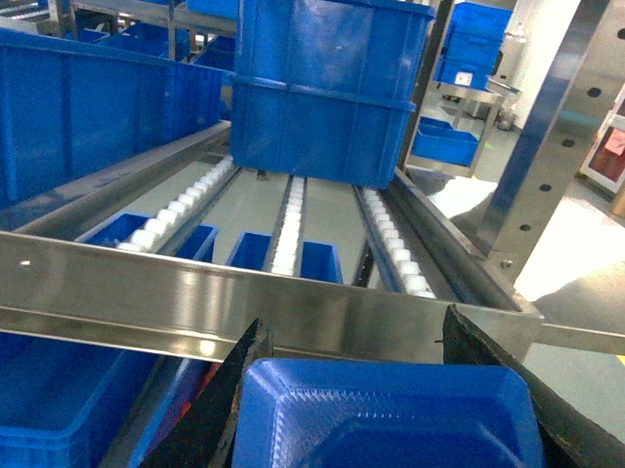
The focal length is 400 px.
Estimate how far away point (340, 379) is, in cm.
6.1
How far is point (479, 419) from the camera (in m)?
0.068
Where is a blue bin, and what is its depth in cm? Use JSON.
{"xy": [327, 97], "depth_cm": 71.4}
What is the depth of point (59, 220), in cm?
38.0
